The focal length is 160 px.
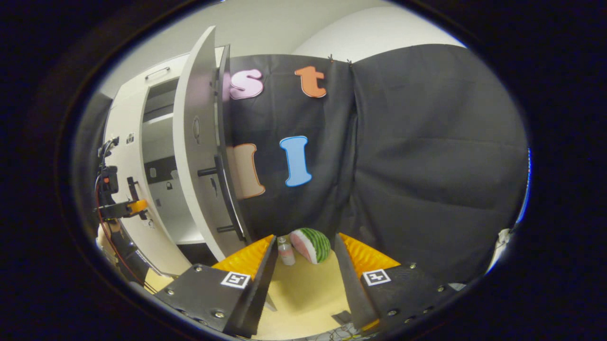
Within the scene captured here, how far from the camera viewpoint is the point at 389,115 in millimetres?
554

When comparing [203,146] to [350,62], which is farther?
[350,62]

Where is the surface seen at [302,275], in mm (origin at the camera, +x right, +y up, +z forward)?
(-11, -507, 533)

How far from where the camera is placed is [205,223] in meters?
0.140

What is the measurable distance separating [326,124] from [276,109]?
262mm

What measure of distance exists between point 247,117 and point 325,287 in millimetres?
887

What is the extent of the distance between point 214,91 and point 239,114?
1.005ft

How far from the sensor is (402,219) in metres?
0.544

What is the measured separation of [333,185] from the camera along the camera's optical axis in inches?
30.56

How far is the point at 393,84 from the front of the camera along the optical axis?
1.632ft

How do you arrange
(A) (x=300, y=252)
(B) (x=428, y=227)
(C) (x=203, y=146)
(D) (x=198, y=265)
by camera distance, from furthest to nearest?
(A) (x=300, y=252) → (B) (x=428, y=227) → (C) (x=203, y=146) → (D) (x=198, y=265)

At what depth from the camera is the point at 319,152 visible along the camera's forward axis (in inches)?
28.74

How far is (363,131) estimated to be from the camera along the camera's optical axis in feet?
2.285

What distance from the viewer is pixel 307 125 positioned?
67.9 cm

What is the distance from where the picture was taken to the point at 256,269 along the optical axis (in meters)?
0.081

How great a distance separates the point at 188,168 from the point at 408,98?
0.734 m

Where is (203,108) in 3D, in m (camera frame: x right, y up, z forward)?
(-0.170, 0.124, 0.190)

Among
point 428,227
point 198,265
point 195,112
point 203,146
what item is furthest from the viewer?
point 428,227

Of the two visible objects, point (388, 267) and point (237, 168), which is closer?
point (388, 267)

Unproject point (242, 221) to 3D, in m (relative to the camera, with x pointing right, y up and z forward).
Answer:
(-0.163, -0.138, 0.352)

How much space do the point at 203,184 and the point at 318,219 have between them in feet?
2.452

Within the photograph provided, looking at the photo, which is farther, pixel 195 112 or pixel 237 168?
pixel 237 168

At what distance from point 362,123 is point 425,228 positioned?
0.639m
